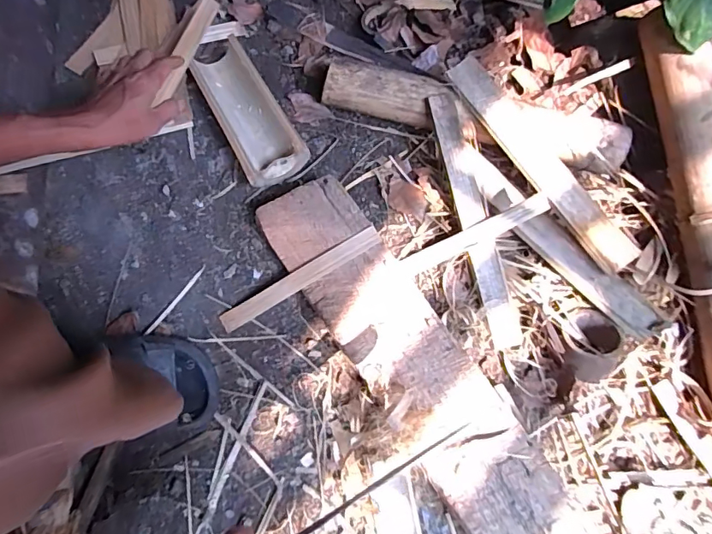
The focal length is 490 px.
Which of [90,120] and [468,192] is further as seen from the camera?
[468,192]

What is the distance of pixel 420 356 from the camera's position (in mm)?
599

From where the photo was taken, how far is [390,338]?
60.1 centimetres

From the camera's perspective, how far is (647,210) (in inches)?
27.46

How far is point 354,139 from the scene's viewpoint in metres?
0.710

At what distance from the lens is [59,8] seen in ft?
2.198

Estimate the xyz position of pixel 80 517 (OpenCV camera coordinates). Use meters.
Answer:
(-0.318, 0.287, 0.581)

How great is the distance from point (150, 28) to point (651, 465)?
3.010 feet

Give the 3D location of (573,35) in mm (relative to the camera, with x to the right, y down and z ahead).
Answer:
(354, -377, 775)

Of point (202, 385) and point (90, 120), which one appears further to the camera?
point (202, 385)

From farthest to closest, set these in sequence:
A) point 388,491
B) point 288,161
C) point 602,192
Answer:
point 602,192, point 288,161, point 388,491

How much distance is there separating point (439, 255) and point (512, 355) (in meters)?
0.157

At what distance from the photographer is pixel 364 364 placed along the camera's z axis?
59.5 centimetres

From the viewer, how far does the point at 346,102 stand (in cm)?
69.1

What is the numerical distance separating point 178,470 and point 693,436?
62.8 centimetres

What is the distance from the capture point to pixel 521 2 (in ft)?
2.673

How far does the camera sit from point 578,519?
0.564 metres

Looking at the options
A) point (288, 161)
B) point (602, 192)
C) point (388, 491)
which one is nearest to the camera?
point (388, 491)

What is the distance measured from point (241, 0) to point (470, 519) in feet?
2.654

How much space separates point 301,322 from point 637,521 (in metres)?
0.467

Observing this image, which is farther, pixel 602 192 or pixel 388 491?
pixel 602 192

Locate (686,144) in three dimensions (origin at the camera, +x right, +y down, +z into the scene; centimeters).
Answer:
(42.6, -16.0, 63.0)

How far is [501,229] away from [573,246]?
0.116m
